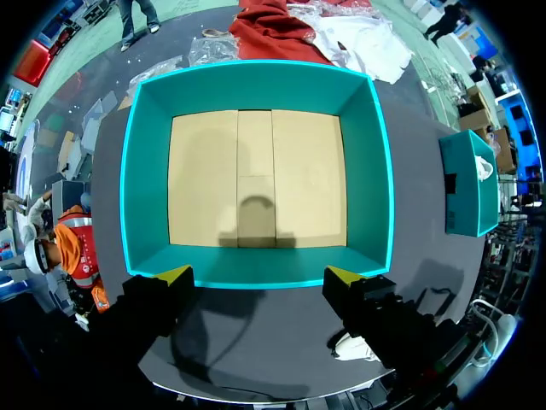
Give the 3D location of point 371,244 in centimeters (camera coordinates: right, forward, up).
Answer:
(16.4, 24.4, -6.3)

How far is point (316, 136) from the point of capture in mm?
329

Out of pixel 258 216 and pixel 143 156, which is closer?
pixel 143 156

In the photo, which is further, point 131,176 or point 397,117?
point 397,117

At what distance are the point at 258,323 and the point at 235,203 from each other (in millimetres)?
265

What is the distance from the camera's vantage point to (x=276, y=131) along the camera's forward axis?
12.85 inches

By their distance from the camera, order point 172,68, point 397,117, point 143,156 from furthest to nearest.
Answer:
point 397,117
point 172,68
point 143,156

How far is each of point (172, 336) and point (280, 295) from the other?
31.4 cm

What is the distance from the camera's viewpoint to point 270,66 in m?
0.201

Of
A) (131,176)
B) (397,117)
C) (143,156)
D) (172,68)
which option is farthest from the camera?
(397,117)

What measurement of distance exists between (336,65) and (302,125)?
21.2 centimetres

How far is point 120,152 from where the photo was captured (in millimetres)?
321

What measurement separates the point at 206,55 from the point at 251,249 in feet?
1.519

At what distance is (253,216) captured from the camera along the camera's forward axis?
328mm

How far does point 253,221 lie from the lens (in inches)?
12.91

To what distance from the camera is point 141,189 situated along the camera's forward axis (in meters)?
0.233

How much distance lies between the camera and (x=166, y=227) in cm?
31.7

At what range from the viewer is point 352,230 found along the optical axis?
312 mm

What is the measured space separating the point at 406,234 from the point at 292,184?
1.047ft

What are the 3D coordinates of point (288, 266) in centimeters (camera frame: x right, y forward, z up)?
(3.1, 24.5, -8.7)

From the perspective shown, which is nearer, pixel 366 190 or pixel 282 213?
pixel 366 190

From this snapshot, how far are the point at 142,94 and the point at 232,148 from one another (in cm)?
19.8

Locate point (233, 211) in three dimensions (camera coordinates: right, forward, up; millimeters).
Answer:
(-61, 326, -13)
